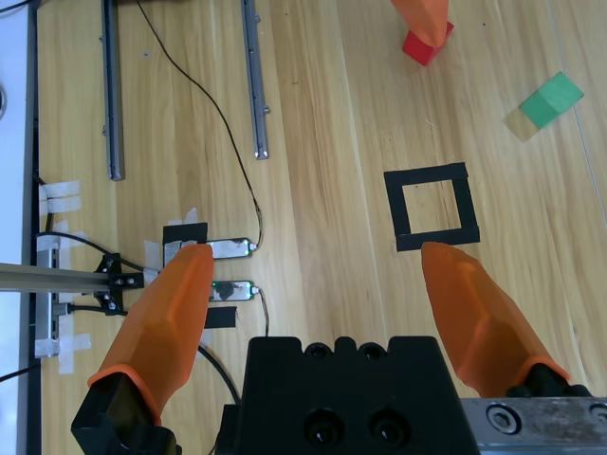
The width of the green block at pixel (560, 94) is 3.8 centimetres.
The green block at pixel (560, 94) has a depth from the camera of 43.3 centimetres.
